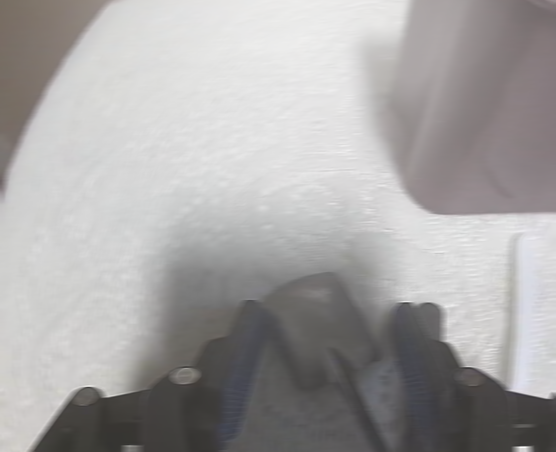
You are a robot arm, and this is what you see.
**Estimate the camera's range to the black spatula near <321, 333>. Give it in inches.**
4.6 inches

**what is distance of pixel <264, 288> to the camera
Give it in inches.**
5.2 inches

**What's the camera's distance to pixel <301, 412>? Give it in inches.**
4.4 inches

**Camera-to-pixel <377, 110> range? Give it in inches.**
6.6 inches

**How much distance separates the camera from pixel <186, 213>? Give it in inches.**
5.8 inches

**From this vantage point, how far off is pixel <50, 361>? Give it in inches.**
4.8 inches

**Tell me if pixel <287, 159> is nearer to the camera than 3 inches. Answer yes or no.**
no

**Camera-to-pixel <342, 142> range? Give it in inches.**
6.3 inches

